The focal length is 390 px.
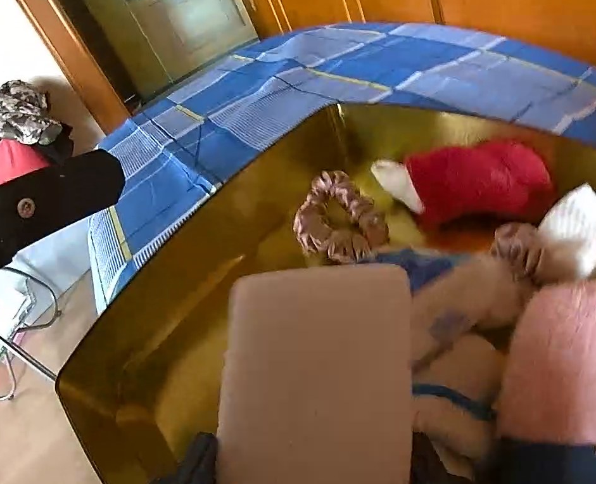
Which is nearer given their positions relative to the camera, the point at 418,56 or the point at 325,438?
the point at 325,438

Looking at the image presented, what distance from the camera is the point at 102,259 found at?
0.361 meters

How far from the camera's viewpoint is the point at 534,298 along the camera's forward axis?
11.5 centimetres

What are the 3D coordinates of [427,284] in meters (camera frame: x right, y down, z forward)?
(0.046, 0.014, 0.133)

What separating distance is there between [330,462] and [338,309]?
0.043 meters

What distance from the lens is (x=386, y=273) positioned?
11.1 cm

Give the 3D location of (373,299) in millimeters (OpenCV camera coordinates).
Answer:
(21, 16, 108)

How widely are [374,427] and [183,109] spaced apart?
57.6 cm

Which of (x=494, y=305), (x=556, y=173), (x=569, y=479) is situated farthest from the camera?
(x=556, y=173)

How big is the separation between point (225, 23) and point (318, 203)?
139.66 inches

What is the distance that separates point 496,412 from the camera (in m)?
0.109

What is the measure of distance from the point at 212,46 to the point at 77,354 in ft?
11.669

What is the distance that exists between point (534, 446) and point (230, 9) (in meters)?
3.761

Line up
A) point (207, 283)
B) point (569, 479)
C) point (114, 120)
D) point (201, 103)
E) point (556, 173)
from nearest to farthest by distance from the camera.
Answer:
point (569, 479) → point (556, 173) → point (207, 283) → point (201, 103) → point (114, 120)

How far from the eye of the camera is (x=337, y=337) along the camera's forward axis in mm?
105

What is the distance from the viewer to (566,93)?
301 mm

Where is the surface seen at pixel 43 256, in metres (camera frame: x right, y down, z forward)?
(-0.945, 0.000, 1.236)

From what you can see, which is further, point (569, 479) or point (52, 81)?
point (52, 81)

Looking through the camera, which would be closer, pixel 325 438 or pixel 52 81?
pixel 325 438

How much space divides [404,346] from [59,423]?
1.184 m

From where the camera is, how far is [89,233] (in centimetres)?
44.6

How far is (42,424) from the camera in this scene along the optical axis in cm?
91.7

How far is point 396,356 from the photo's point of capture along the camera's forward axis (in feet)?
0.323
